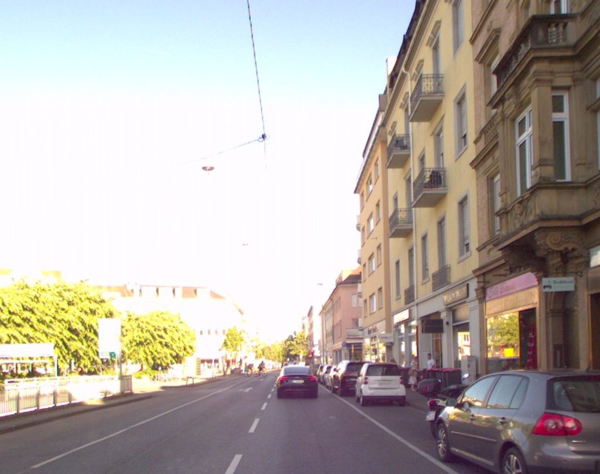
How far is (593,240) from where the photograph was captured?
1231 centimetres

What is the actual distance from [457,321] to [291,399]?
25.2 feet

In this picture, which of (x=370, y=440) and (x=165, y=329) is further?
(x=165, y=329)

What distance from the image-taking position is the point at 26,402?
53.2 feet

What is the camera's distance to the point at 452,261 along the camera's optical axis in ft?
73.7

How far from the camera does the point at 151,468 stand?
727 cm

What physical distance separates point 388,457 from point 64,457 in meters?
5.47

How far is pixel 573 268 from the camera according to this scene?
1306 centimetres

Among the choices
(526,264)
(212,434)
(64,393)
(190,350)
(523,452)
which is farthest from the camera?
(190,350)

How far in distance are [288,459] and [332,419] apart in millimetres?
6239

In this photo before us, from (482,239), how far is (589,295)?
284 inches

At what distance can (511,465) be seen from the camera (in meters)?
5.59

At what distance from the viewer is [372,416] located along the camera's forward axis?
14531 mm

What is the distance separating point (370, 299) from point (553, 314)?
30878 millimetres

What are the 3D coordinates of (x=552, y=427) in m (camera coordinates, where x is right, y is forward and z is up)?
(2.58, 5.20, -1.90)

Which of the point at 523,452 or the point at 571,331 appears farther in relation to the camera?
the point at 571,331

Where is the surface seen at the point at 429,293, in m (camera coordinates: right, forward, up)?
(6.24, 25.98, -2.77)

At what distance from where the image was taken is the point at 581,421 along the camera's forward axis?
5.16 m

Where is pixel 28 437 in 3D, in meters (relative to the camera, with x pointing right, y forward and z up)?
(-6.39, 11.67, -4.58)

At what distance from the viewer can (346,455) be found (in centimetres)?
828

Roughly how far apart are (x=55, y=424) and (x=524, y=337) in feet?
51.1

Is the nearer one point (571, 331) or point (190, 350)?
point (571, 331)

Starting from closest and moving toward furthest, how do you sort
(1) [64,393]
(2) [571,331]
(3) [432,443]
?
(3) [432,443]
(2) [571,331]
(1) [64,393]
